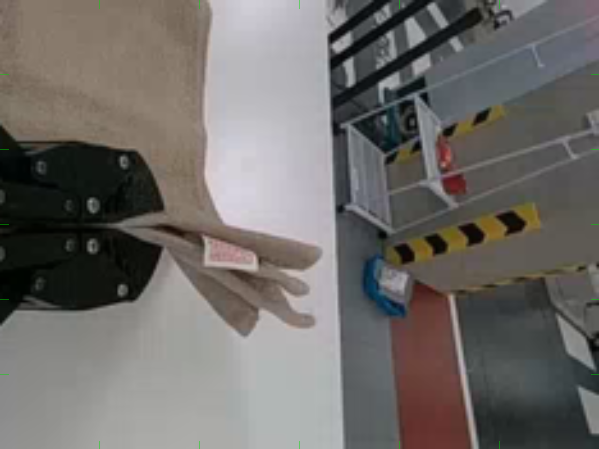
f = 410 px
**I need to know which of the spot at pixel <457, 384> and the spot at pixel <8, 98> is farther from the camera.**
spot at pixel <457, 384>

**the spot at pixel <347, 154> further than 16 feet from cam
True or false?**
False

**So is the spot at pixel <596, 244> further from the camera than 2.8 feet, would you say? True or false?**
True

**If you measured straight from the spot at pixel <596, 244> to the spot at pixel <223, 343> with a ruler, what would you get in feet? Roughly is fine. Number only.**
8

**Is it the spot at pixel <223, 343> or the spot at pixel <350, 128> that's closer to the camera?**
spot at pixel <223, 343>

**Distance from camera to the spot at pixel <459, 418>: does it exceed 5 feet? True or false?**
True

